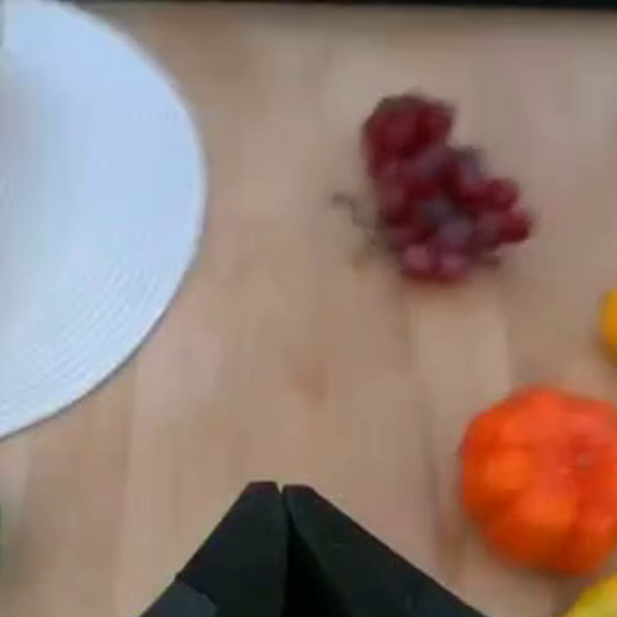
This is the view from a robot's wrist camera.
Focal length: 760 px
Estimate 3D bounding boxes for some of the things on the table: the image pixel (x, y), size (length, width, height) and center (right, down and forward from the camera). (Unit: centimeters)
1. red grape bunch: [438, 208]; [9.9, 6.3, 4.7]; [6.1, -6.0, 42.3] cm

